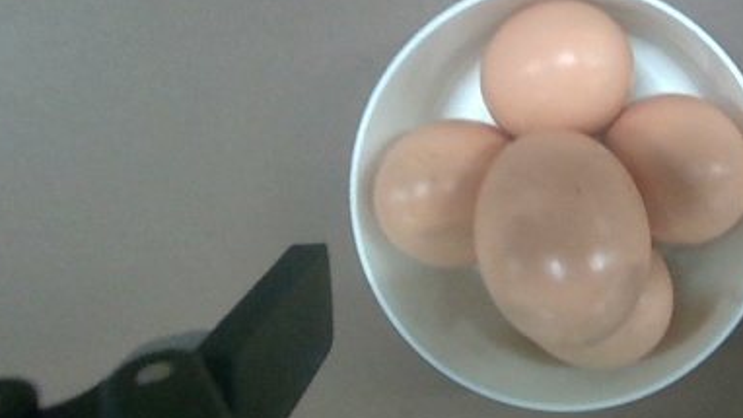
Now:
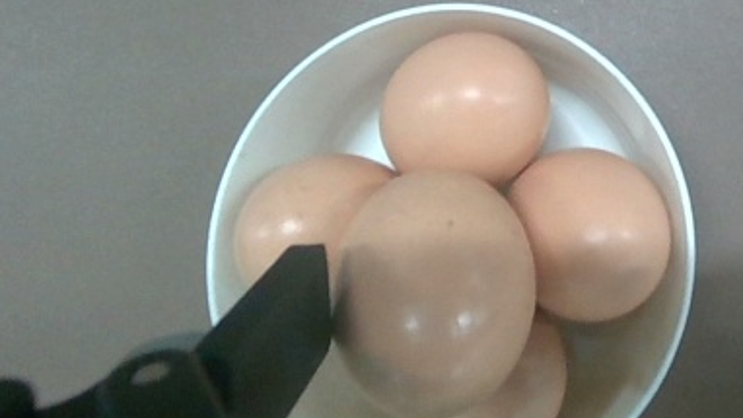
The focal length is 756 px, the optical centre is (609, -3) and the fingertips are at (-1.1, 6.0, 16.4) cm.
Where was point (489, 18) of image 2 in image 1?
out of view
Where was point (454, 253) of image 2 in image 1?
[582, 206]
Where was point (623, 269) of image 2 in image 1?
[718, 199]
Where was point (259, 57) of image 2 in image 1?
[354, 31]
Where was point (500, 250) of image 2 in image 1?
[617, 199]
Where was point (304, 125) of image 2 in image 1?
[413, 97]
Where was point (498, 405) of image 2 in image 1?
[624, 320]
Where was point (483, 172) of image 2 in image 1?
[584, 126]
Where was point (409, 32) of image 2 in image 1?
[499, 6]
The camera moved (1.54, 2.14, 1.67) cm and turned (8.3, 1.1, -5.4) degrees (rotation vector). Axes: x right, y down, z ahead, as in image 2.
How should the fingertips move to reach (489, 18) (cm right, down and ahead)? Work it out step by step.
In image 1: out of view, so can't triangulate
Depth ≈ 19.5 cm
Right of the camera = (x − centre x) × depth ÷ focal length = (489 − 609) × 19.5 ÷ 756 = -3.1 cm
Down from the camera = (y − centre y) × depth ÷ focal length = (18 − (-3)) × 19.5 ÷ 756 = 0.5 cm
From the fingertips = (right, down, depth) − fingertips = (-3.1, 0.5, 19.5) − (-1.1, 6.0, 16.4) = (-2.0, -5.5, 3.1) cm
Between the fingers? no
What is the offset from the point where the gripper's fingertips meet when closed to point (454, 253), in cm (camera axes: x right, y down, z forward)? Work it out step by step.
In image 1: (582, 206)
Lens distortion: small
Without the rotation = (582, 206) rotated by (-8.3, -1.1, 5.4) degrees = (540, 325)
Shift in x = 540 − 454 = 86 px
Pixels from centre = 540 − 609 = -69 px
Depth = (focal length × move right − pixels from centre × move ahead) ÷ shift = (756 × 1.54 − (-69) × 1.67) ÷ 86 = (1164.24 − (-115.23)) ÷ 86 = 1279.47 ÷ 86 = 14.9 cm
Right of the camera = (x − centre x) × depth ÷ focal length = (454 − 609) × 14.9 ÷ 756 = -3.1 cm
Down from the camera = (y − centre y) × depth ÷ focal length = (253 − (-3)) × 14.9 ÷ 756 = 5.0 cm
From the fingertips = (right, down, depth) − fingertips = (-3.1, 5.0, 14.9) − (-1.1, 6.0, 16.4) = (-2.0, -1.0, -1.5) cm
Between the fingers? maybe
